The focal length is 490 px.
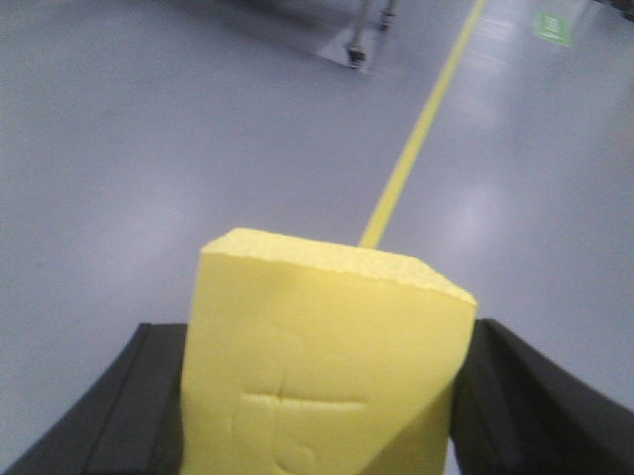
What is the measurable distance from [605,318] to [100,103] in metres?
1.569

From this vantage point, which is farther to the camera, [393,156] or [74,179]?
[393,156]

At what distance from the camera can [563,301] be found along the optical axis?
113.9 cm

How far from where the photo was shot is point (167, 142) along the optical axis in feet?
5.170

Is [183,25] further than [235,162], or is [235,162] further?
[183,25]

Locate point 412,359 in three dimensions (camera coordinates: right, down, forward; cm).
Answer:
(2.0, 2.9, 10.2)

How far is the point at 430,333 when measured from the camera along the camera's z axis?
102 mm

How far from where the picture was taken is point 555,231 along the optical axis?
4.258 ft

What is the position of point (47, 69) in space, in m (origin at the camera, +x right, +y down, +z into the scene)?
(-1.370, -0.773, 2.514)

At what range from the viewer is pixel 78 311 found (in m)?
1.490

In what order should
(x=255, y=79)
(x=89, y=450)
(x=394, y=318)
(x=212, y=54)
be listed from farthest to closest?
(x=212, y=54) → (x=255, y=79) → (x=394, y=318) → (x=89, y=450)

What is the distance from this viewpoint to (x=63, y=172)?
1357mm

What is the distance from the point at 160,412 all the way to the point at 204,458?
27 mm

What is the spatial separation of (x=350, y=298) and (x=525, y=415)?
37 millimetres

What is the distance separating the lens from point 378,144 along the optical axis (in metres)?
1.667

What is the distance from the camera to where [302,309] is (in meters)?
0.098

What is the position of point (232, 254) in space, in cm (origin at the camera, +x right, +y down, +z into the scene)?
(-1.7, 0.7, 9.8)

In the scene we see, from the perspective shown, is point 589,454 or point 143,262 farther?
point 143,262

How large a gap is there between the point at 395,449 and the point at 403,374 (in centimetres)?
1.7

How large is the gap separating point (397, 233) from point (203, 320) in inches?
73.64

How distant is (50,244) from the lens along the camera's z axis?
5.152 ft

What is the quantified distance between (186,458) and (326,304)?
4.4 cm

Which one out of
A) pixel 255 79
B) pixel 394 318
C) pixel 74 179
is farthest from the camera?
pixel 255 79
